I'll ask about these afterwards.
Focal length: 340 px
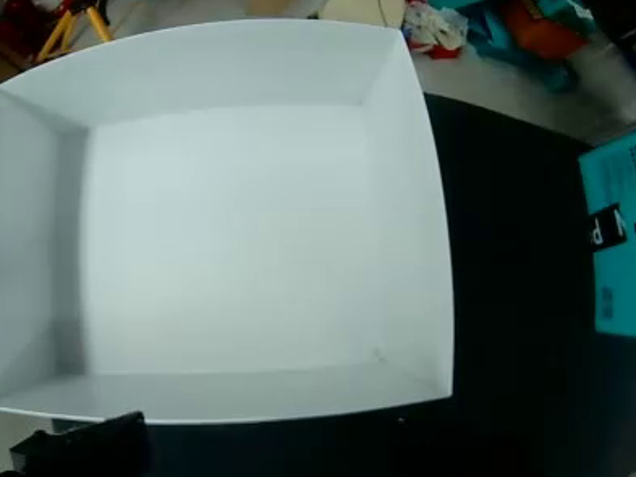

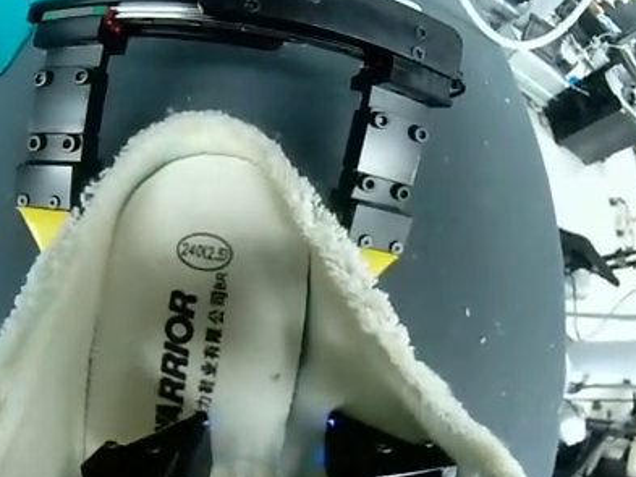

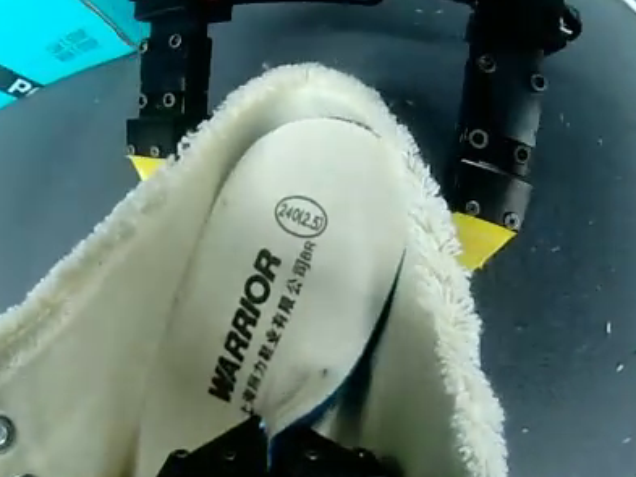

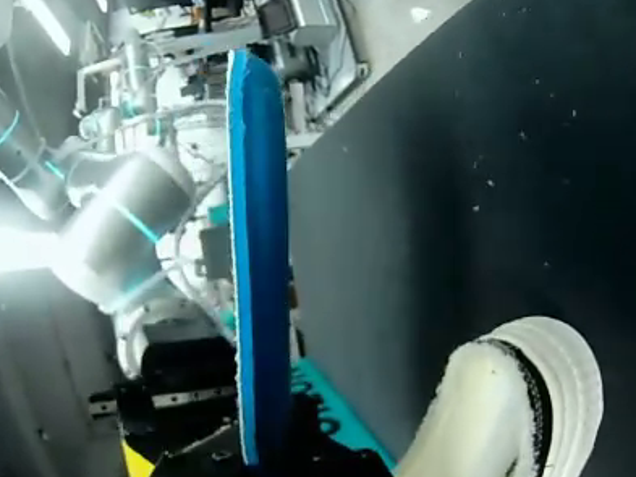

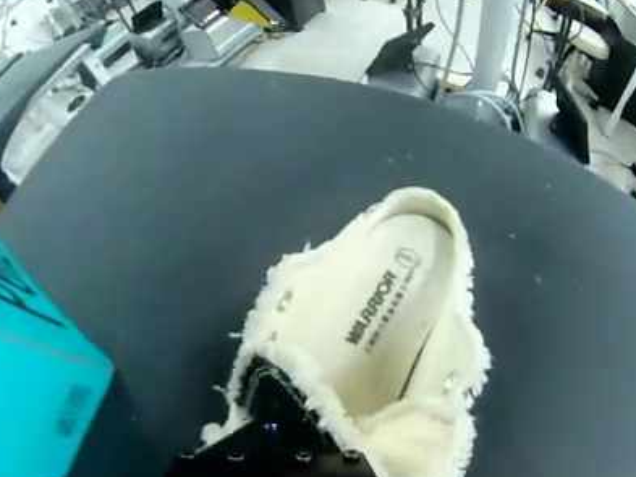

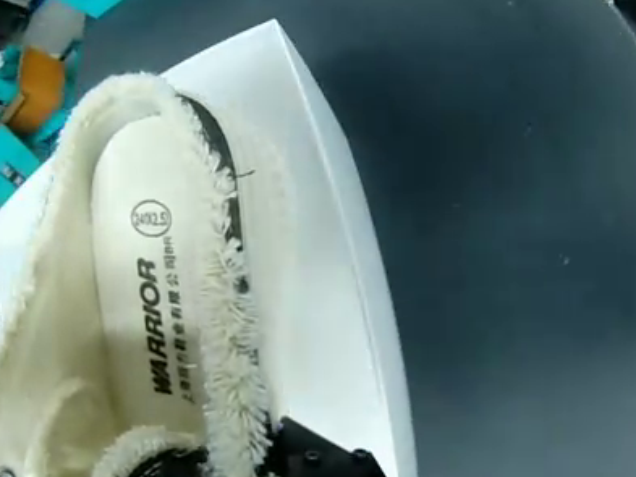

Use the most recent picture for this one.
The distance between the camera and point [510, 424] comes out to 0.200 m.
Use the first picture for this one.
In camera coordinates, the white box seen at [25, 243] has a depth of 0.259 m.
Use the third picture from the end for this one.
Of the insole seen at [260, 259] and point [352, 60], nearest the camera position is the insole seen at [260, 259].
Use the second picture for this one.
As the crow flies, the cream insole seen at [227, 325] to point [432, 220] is 0.114 m.
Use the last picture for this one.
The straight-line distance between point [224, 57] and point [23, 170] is 1.553 m.
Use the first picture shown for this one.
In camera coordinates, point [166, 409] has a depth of 0.204 m.
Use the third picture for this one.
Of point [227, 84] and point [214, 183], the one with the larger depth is point [227, 84].
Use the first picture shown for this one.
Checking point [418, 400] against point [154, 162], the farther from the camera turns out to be point [154, 162].
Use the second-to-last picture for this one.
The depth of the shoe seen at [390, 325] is 0.193 m.
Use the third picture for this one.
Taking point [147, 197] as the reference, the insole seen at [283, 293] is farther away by 0.022 m.
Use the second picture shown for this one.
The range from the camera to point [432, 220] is 0.166 m.
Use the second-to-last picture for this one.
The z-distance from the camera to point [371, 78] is 1.029 m.
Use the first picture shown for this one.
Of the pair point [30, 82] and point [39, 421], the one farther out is point [39, 421].
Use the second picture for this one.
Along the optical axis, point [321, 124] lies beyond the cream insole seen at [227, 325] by 0.062 m.
